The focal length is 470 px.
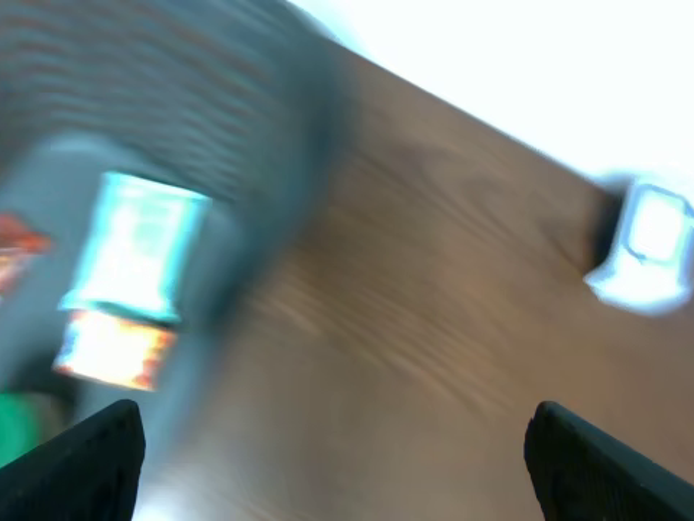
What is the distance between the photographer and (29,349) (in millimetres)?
398

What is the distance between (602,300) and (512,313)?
4.97 inches

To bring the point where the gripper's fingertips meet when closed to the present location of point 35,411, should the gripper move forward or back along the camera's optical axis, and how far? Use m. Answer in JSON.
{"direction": "forward", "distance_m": 0.243}

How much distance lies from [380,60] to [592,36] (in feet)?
0.782

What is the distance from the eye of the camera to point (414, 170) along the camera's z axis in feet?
1.899

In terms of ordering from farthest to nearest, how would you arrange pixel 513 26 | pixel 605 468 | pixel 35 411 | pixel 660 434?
1. pixel 660 434
2. pixel 513 26
3. pixel 35 411
4. pixel 605 468

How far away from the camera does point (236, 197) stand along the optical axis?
0.510 m

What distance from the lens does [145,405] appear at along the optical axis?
16.56 inches

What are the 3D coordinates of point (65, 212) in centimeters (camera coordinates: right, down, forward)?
(-26.7, -4.6, 43.4)

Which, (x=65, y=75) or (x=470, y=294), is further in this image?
(x=470, y=294)

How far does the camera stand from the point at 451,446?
49.5cm

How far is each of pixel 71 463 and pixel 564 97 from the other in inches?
23.31

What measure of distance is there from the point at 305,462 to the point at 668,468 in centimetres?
42.1

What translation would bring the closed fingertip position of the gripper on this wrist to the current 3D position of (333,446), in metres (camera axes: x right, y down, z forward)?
(-0.010, 0.151, 0.372)

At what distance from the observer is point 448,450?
49.3 cm

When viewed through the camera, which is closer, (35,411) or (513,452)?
(35,411)

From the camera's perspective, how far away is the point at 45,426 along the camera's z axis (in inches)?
13.53

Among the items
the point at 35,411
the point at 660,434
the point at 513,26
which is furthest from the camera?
the point at 660,434

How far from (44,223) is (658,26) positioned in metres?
0.597

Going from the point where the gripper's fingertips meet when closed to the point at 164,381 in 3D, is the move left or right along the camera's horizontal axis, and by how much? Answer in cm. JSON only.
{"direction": "left", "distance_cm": 16.4}

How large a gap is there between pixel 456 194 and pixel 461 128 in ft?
0.316

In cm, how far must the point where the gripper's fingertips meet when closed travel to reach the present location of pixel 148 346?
34.2

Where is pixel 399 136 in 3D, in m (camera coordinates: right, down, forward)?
(0.065, -0.154, 0.588)

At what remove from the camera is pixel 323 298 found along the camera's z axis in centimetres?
50.7

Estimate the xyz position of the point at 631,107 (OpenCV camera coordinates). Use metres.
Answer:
(0.309, -0.166, 0.518)

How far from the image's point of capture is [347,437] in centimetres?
47.3

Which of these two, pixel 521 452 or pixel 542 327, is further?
pixel 542 327
